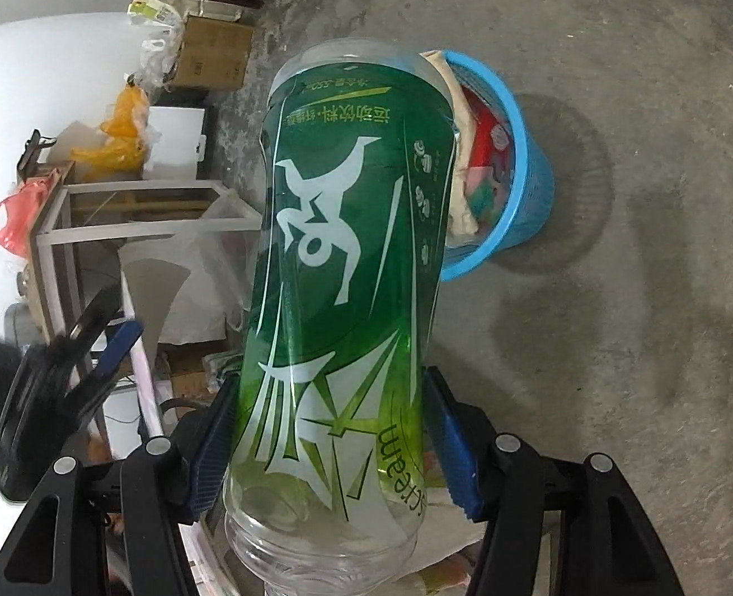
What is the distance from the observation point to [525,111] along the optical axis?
0.404 meters

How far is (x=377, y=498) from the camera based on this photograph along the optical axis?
3.25 inches

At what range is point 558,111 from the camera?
366 millimetres

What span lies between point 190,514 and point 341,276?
0.228ft

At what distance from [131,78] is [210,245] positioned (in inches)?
46.65

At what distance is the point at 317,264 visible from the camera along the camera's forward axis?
0.088 metres

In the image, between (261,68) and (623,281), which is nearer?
(623,281)

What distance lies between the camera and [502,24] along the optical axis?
38.1 centimetres

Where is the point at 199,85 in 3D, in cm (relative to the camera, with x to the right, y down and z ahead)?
(-61.7, -81.6, 101.6)

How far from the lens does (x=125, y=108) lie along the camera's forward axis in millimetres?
1178

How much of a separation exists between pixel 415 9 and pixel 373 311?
699 millimetres

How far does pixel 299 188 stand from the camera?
90 millimetres

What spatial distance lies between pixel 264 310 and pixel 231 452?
43 millimetres

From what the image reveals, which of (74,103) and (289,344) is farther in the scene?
(74,103)

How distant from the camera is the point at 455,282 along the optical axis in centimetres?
55.5

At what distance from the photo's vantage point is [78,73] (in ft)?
3.511

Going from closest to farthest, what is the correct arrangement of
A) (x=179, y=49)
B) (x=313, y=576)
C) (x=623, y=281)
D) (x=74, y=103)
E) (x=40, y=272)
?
(x=313, y=576), (x=623, y=281), (x=40, y=272), (x=179, y=49), (x=74, y=103)

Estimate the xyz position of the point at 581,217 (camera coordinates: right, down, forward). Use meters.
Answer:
(0.285, -0.102, 0.379)

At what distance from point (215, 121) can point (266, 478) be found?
66.09 inches

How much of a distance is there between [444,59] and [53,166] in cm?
206.7

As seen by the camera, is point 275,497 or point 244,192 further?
point 244,192

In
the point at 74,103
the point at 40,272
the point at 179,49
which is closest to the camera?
the point at 40,272

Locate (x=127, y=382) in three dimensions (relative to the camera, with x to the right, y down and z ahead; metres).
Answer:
(-1.346, 0.494, 1.574)
